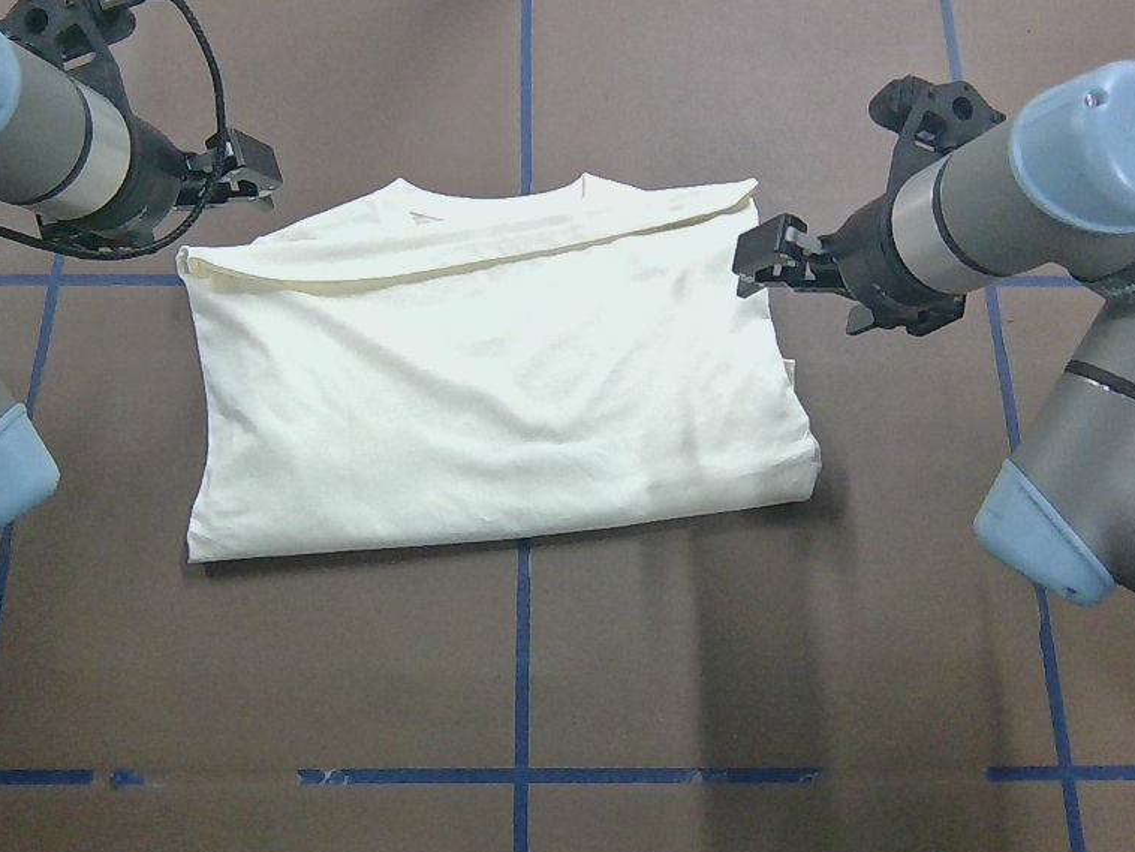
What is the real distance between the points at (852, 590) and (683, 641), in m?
0.138
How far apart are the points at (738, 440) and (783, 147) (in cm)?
29.3
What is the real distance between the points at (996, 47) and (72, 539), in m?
0.923
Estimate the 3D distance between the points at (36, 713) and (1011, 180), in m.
0.733
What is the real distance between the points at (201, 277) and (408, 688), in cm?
37.6
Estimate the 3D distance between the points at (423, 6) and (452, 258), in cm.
28.1
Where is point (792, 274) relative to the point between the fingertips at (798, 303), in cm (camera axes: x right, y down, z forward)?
-2.1, -1.2, -7.3
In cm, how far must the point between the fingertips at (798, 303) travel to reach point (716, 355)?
9.5
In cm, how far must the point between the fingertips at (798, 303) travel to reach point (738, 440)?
12.1
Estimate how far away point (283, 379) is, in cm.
83.3
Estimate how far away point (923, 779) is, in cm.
75.9
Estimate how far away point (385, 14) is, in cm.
99.4
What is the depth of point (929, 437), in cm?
85.5
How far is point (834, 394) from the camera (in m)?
0.863
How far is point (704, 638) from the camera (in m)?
0.792
